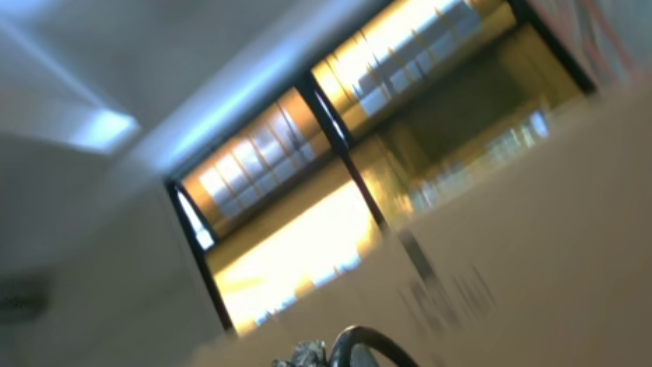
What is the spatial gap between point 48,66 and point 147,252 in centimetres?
142.3

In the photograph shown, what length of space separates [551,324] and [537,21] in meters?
2.41

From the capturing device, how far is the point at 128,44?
2.86m

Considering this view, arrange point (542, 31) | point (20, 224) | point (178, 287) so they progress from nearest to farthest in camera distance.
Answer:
point (542, 31) < point (178, 287) < point (20, 224)

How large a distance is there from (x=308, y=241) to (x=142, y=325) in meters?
1.37

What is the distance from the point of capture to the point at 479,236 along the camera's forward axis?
562 mm

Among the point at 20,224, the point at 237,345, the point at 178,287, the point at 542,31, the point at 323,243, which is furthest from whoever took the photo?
the point at 20,224

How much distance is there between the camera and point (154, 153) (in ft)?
9.91

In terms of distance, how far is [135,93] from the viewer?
2911 millimetres

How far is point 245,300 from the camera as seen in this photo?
3197 mm

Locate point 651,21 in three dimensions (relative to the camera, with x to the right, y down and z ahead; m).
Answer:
(1.275, -0.633, 1.734)

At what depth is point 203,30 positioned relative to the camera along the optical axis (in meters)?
2.73

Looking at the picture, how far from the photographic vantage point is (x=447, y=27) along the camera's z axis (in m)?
2.69

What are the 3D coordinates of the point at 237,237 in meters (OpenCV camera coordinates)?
(-0.630, 0.387, 3.276)

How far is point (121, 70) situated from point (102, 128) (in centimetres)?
41.9

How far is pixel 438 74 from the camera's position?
2696 mm

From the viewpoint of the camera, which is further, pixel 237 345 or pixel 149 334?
pixel 149 334

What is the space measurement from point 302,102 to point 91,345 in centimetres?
239.2

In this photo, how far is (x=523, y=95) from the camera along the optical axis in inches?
97.19

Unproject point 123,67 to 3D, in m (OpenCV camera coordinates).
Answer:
(-1.274, -0.728, 2.947)

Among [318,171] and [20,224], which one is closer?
[318,171]

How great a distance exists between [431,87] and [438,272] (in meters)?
2.29

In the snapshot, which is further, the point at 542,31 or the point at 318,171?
the point at 318,171
